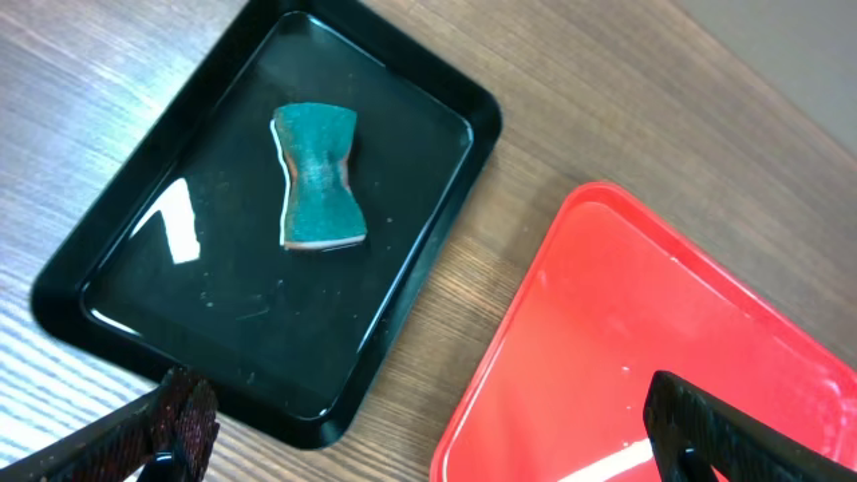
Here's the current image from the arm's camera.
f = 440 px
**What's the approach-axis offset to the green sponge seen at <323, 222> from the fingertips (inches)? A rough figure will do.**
7

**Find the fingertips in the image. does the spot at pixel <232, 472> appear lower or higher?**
Lower

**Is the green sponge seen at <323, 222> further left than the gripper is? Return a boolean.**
True

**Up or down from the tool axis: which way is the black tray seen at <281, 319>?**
down

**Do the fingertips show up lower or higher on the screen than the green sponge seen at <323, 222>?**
Lower

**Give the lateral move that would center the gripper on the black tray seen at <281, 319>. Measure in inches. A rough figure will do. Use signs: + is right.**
-4

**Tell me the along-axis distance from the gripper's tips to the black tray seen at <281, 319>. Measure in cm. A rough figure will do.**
17

